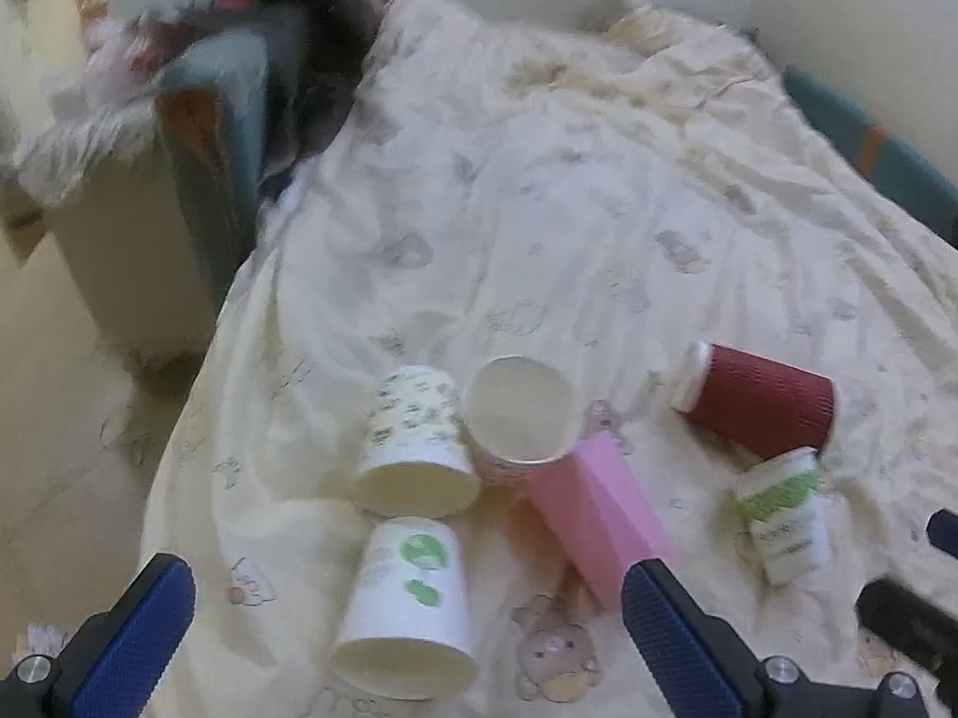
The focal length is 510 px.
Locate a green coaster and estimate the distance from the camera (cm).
Not in the image.

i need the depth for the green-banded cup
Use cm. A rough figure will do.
26

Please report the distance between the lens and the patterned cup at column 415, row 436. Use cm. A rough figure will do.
27

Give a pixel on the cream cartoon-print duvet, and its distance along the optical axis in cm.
column 567, row 234, 50 centimetres

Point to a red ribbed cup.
column 757, row 399

